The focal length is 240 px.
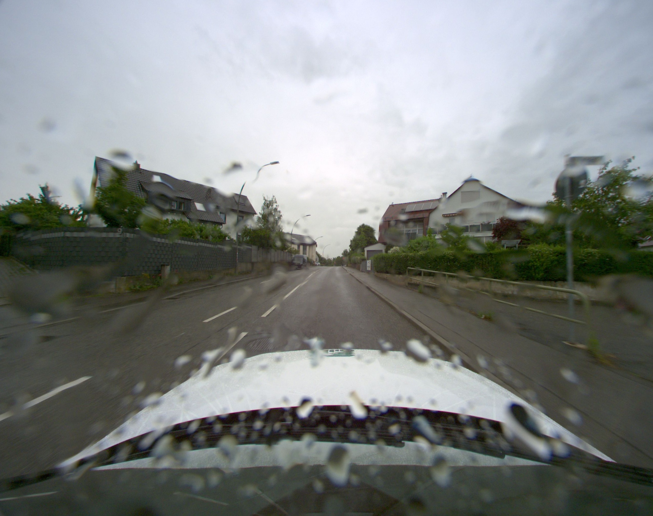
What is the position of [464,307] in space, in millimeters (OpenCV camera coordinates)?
(3787, 1410, 6921)

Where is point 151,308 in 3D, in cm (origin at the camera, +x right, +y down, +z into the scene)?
(-601, 170, 816)

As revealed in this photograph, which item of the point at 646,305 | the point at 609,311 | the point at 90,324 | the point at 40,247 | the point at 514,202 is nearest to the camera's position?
the point at 90,324

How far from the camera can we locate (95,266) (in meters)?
10.3

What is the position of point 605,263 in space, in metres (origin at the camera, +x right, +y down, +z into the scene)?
(11.45, 0.31, 10.19)

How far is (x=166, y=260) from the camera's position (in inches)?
505

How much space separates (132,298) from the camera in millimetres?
9499

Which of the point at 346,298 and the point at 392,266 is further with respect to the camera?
the point at 392,266

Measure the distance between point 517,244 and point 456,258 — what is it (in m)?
11.8

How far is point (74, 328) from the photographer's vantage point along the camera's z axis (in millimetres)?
5744

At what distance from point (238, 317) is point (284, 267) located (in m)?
34.7

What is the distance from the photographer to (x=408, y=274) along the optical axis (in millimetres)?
15130

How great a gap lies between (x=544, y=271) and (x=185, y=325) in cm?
1347

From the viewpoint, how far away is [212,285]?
14.6m

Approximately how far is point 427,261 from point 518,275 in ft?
13.0

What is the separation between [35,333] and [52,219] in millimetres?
18451

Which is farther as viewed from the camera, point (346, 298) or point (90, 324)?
point (346, 298)

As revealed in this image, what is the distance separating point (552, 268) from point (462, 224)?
20.3 meters

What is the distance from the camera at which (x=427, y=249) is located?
1522 cm

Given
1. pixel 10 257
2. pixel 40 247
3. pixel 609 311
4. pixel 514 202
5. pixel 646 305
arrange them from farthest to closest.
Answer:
pixel 514 202
pixel 10 257
pixel 40 247
pixel 646 305
pixel 609 311

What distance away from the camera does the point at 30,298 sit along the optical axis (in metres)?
8.38

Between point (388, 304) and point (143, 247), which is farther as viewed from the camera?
point (143, 247)

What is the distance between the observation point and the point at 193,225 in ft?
84.8
